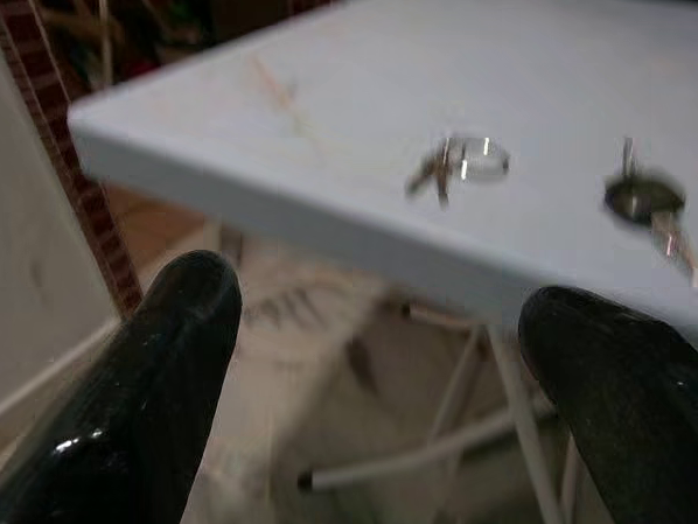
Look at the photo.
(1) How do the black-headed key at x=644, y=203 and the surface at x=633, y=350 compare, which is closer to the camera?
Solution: the surface at x=633, y=350
